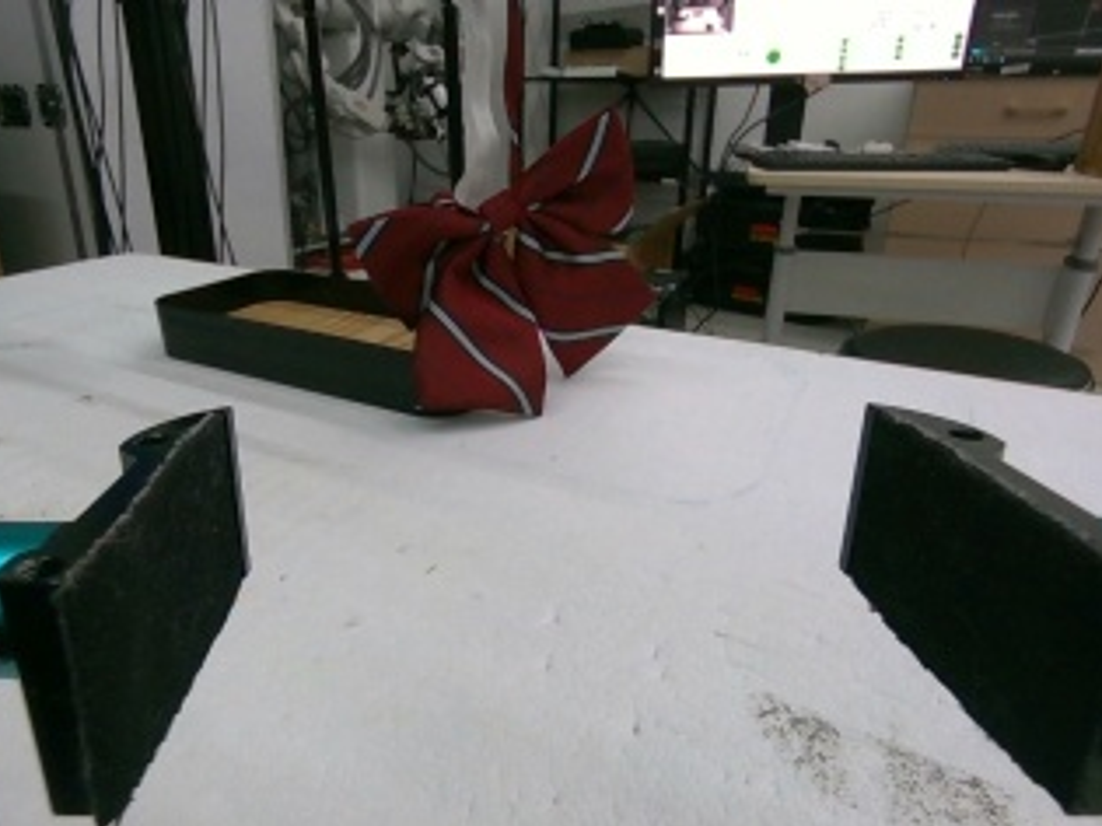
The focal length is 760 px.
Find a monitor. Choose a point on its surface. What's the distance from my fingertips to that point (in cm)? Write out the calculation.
Where the fingertips would meet: at (525, 463), depth ≈ 11.2 cm
Monitor: at (736, 40), depth ≈ 154.2 cm
Ahead = object depth − fingertip depth = 154.2 − 11.2 = 143.0 cm
Right of the fingertips ≈ 54.5 cm
Down from the fingertips ≈ -77.8 cm
Total distance = √(ahead² + right² + down²) = √(143.0² + 54.5² + (-77.8)²) = 171.7 cm
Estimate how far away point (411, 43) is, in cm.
299.9
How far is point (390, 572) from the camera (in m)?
0.231
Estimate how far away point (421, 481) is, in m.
0.285
